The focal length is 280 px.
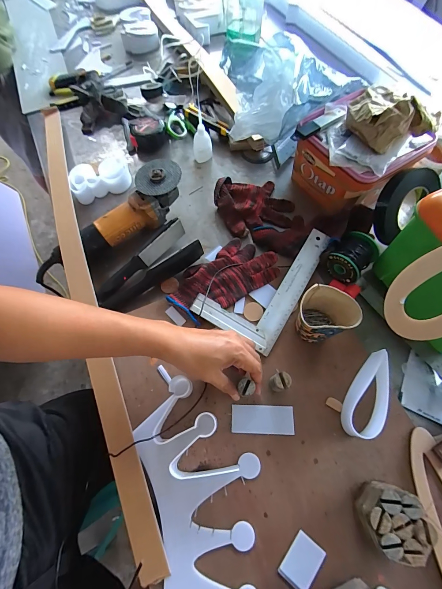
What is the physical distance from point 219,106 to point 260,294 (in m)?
0.523

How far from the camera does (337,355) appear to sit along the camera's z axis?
1.500ft

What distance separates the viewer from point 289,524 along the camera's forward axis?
14.52 inches

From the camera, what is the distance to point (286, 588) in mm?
342

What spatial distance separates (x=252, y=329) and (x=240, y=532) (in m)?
0.274

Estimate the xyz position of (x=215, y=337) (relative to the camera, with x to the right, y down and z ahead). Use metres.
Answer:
(-0.008, 0.059, 0.378)

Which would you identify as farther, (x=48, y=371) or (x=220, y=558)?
(x=48, y=371)

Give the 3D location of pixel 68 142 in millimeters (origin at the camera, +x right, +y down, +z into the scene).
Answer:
(-378, -377, 685)

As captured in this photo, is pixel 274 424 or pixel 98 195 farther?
pixel 98 195

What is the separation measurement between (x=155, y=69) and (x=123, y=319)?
0.766m

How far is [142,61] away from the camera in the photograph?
0.788 m

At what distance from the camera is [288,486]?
1.265 feet

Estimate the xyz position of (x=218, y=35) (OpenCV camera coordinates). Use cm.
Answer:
(-0.7, -78.1, 83.4)

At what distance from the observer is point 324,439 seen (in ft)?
1.334

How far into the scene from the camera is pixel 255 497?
381 mm

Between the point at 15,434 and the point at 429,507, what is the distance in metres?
0.584

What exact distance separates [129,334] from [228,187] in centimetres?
39.8

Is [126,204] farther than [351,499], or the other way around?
[126,204]

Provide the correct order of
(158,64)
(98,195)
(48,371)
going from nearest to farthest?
(98,195) → (158,64) → (48,371)

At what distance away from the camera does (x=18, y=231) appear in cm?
129.2

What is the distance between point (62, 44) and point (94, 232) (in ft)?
2.454

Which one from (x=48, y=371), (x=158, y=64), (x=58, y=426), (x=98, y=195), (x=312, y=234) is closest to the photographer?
(x=58, y=426)

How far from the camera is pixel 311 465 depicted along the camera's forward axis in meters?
0.394
